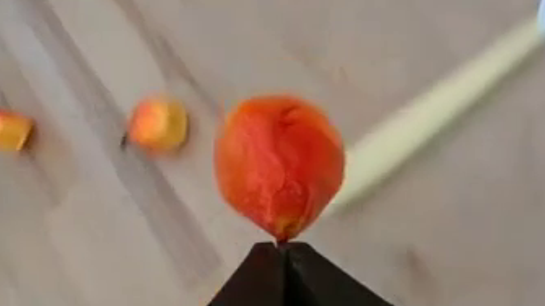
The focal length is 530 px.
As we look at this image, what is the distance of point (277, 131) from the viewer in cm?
11.1

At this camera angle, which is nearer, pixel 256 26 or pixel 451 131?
pixel 451 131

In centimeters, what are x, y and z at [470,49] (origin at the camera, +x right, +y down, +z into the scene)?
(8.0, -4.2, 22.3)

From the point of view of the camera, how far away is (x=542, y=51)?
0.211 meters

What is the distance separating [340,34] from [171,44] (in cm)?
9.7

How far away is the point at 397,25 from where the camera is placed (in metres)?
0.237

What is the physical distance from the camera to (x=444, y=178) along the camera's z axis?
22.1 centimetres

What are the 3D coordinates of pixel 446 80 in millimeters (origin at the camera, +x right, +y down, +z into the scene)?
(70, -29, 221)

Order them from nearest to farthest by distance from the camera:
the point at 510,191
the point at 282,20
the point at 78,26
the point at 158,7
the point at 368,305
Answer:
1. the point at 368,305
2. the point at 510,191
3. the point at 282,20
4. the point at 158,7
5. the point at 78,26

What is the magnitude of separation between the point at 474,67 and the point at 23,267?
0.930ft

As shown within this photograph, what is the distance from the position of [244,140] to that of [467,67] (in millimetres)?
139

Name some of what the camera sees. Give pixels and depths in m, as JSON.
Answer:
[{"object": "small orange-red fruit", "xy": [277, 166], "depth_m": 0.106}]

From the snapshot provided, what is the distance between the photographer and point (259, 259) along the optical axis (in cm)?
9.5

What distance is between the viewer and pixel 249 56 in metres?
0.268

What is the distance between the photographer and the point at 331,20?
0.824 feet

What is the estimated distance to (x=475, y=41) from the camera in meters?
0.222

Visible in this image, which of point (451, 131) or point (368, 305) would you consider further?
point (451, 131)

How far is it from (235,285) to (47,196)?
274 millimetres
